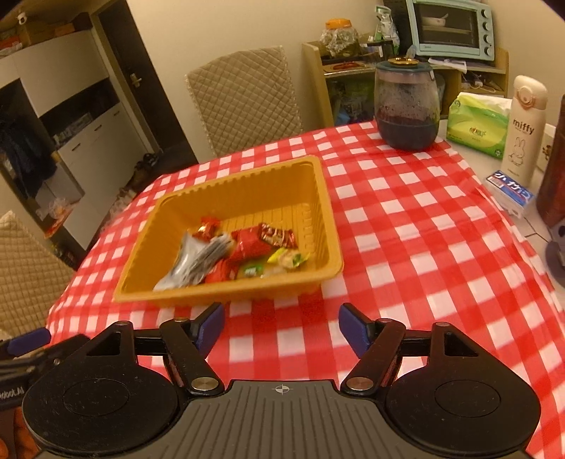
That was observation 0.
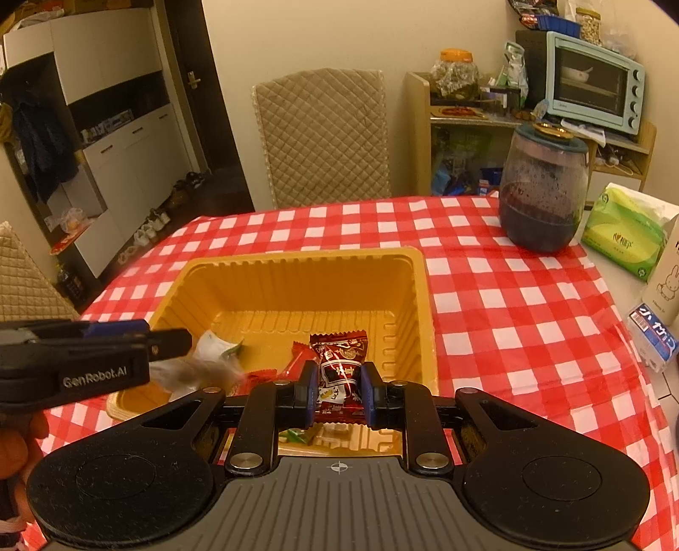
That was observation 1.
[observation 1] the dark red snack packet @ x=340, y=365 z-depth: 142 mm
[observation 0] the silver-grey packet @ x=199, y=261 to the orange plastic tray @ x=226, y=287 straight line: 88 mm
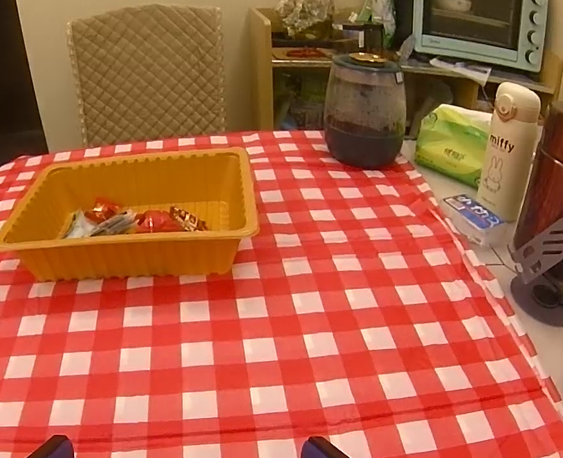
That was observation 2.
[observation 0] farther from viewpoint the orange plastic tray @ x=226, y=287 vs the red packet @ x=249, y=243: the red packet
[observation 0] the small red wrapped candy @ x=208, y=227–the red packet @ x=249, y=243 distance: 104 mm
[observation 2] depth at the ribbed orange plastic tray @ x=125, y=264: 475 mm
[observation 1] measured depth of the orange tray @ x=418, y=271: 286 mm
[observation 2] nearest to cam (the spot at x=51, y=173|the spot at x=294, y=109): the spot at x=51, y=173
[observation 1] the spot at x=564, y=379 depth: 243 mm
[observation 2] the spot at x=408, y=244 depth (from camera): 558 mm
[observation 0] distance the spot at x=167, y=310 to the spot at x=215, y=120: 960 mm
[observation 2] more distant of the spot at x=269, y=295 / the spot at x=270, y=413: the spot at x=269, y=295
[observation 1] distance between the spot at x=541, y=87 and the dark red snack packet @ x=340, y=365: 1111 mm
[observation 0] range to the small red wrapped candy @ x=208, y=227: 396 mm
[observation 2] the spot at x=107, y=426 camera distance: 332 mm
